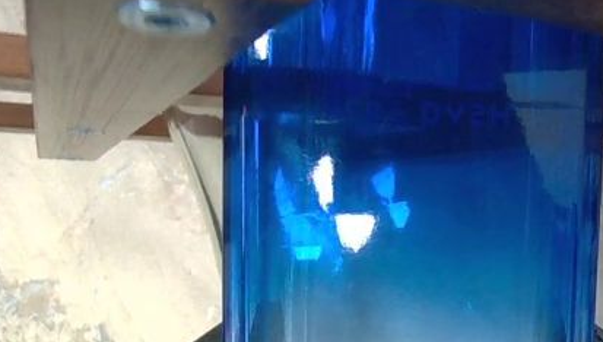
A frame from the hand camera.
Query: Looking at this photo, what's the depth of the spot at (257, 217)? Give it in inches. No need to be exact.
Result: 4 in
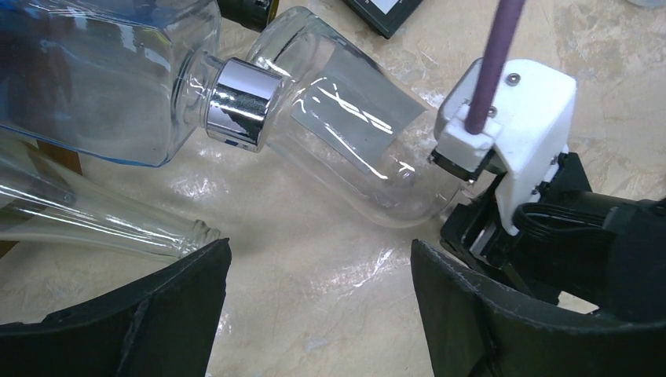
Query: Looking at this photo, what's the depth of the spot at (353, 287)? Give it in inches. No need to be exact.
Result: 11 in
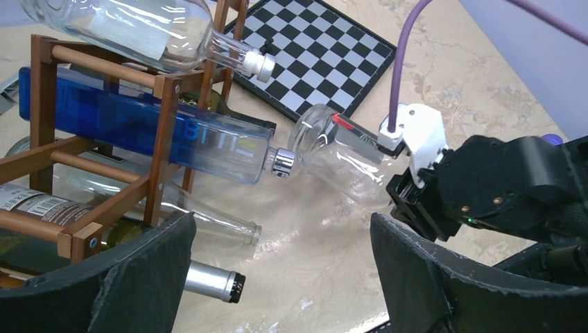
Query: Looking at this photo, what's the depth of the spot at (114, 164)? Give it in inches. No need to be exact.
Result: 14 in
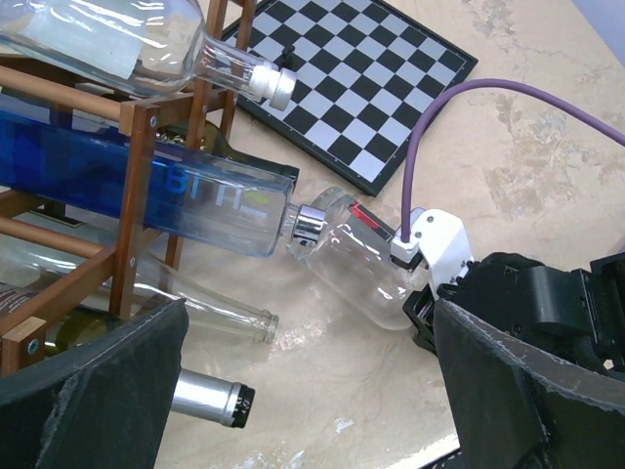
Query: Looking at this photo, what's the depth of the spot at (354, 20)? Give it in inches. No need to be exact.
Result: 25 in
